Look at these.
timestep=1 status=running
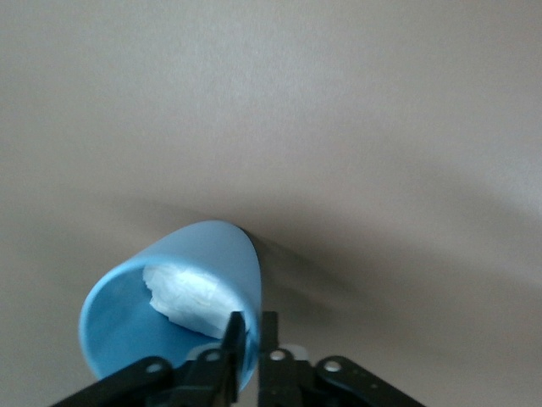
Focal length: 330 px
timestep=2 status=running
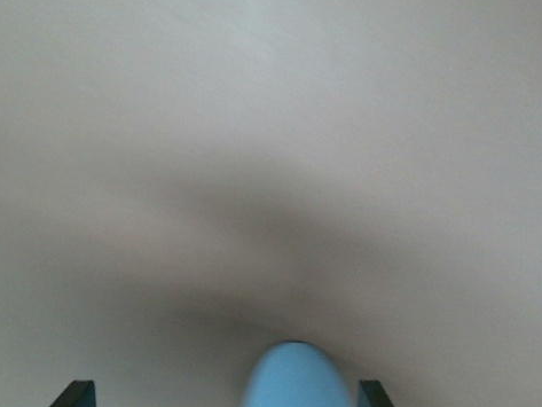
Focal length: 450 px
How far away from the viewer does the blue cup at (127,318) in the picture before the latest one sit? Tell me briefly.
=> That's 17.6 cm.
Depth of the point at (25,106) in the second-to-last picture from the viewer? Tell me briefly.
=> Estimated at 22.3 cm.
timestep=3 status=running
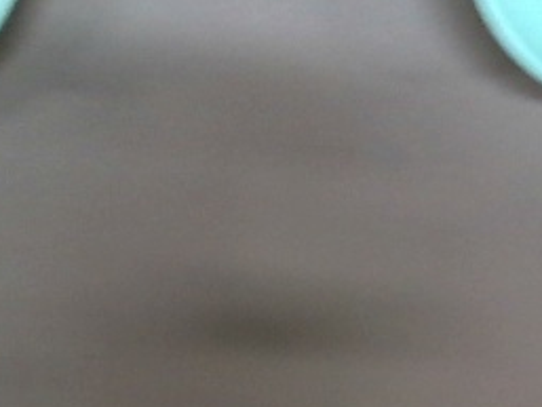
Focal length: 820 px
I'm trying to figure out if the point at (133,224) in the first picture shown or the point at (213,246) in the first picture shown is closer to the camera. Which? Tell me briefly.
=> Should be the point at (213,246) in the first picture shown.
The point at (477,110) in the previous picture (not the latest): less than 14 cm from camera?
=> no
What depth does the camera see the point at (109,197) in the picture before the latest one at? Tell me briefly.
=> The point at (109,197) in the picture before the latest one sits about 32.4 cm away.
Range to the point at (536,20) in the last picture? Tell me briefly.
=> Estimated at 31.1 cm.
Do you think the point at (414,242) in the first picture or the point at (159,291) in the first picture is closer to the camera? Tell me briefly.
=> The nearer one is the point at (159,291) in the first picture.
